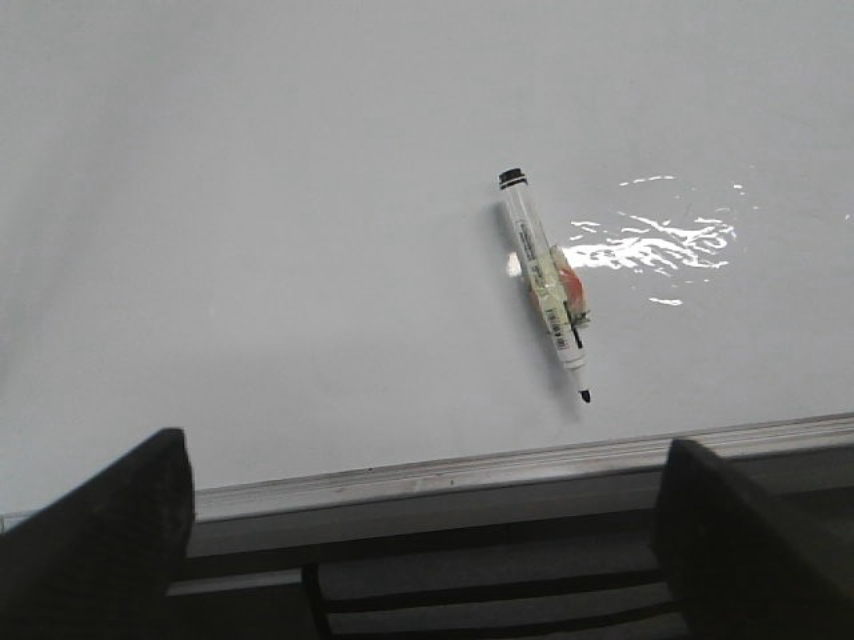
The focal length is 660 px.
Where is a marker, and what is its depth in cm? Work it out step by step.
Position in the image: (555, 286)
Edges: (508, 171), (584, 355)
Apparent span = √((584 − 508)² + (355 − 171)²) = 199 px
Real span ≈ 11.0 cm
Depth = focal length × real span ÷ apparent span = 660 × 11.0 ÷ 199 = 36.5 cm
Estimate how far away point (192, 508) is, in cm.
10.3
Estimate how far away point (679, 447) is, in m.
0.11
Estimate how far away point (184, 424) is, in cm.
40.0
